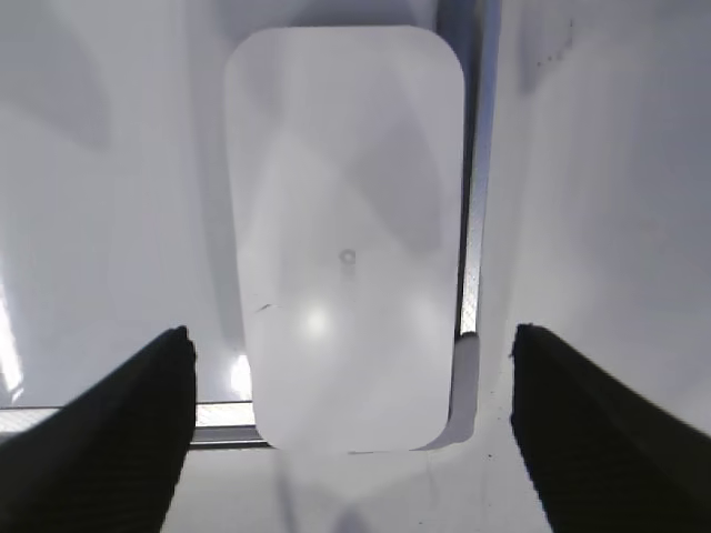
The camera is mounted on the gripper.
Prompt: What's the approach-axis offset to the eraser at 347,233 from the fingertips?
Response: 4 centimetres

